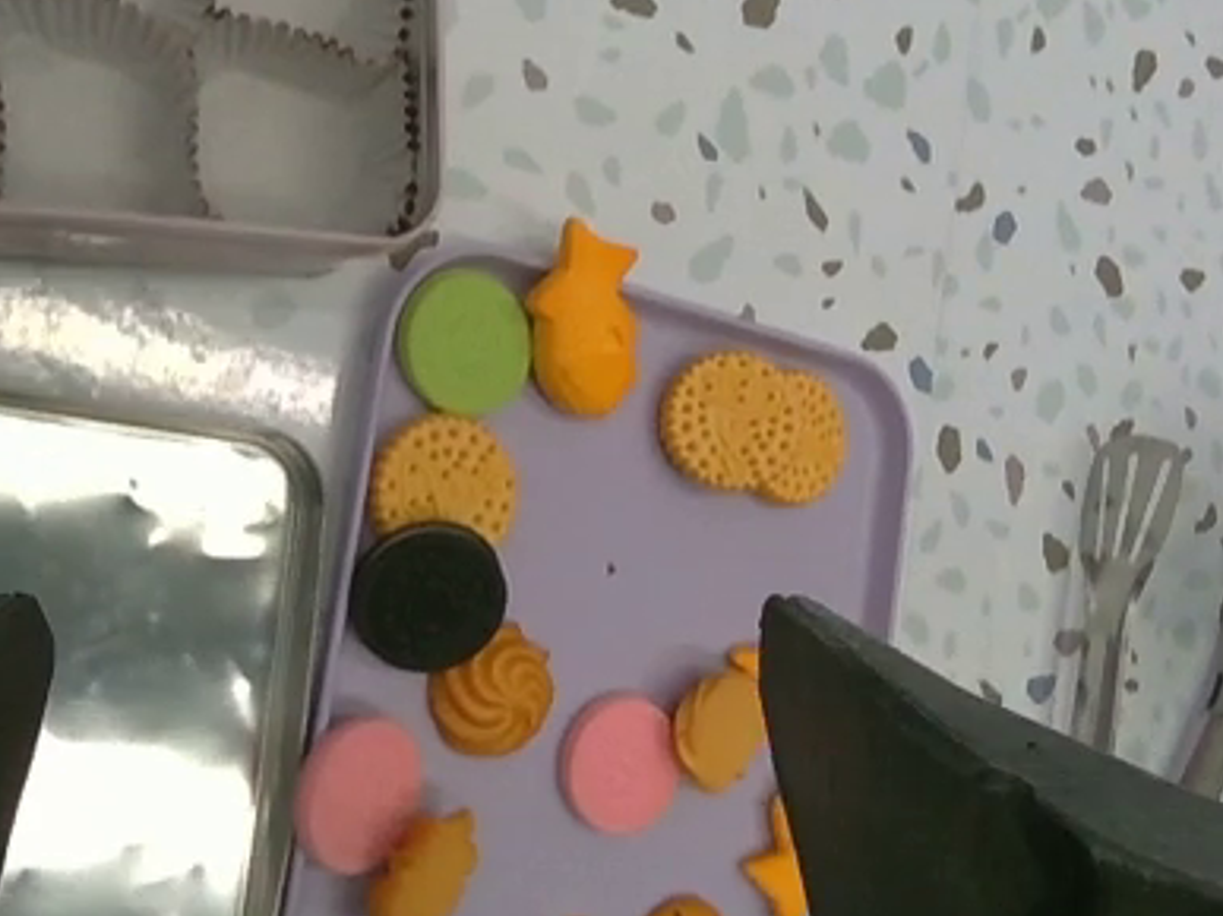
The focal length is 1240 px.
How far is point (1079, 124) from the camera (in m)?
0.535
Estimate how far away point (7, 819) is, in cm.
13.5
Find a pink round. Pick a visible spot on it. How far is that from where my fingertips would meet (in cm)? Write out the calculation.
Where the fingertips would meet: at (397, 615), depth ≈ 14.8 cm
Pink round: at (617, 762), depth ≈ 39.6 cm
Ahead = object depth - fingertip depth = 39.6 - 14.8 = 24.8 cm
Right of the fingertips ≈ 5.7 cm
Down from the fingertips ≈ 8.9 cm
Distance = √(ahead² + right² + down²) = √(24.8² + 5.7² + 8.9²) = 27.0 cm
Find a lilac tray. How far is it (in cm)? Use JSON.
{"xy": [646, 573], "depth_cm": 41.3}
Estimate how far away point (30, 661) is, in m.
0.141
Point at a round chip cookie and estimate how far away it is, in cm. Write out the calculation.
Location: (440, 472)
Opposite edges: (440, 519), (450, 419)
Apparent span = √((450 - 440)² + (519 - 419)²) = 100 px
Physical span ≈ 3.0 cm
Distance from the camera = focal length × physical span / apparent span = 1240 × 3.0 / 100 = 37.2 cm
